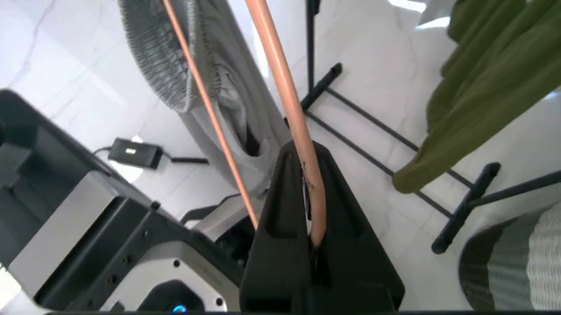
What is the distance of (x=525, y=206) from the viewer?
1.00 meters

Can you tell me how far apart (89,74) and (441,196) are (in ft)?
5.33

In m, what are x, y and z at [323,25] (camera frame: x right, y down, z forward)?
(0.207, -0.624, 1.341)

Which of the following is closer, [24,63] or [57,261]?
[57,261]

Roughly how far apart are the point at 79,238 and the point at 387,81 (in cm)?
121.7

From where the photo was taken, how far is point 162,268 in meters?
0.30

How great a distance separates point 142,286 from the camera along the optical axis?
0.978 ft

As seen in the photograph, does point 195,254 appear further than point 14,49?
No

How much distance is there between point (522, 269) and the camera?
663mm

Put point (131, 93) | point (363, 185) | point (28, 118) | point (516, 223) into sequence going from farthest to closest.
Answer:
point (131, 93), point (363, 185), point (516, 223), point (28, 118)

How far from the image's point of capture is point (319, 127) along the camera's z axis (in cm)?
117.9

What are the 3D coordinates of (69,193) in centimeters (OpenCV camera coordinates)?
(-24.7, 4.4, 32.8)

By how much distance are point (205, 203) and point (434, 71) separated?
3.640 ft

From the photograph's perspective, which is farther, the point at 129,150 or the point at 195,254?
the point at 129,150

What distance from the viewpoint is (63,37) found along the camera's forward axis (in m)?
1.42

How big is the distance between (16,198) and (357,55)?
1261mm

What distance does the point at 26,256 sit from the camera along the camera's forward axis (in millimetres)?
309

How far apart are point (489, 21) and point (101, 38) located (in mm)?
1604

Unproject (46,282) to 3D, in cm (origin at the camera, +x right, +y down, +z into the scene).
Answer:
(-25.2, 13.7, 30.1)

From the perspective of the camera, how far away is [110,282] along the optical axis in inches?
12.46

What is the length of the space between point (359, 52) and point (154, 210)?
120.2 centimetres

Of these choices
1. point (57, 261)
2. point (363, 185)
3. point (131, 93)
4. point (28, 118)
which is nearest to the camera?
point (57, 261)

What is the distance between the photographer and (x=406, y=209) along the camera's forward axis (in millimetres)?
1042
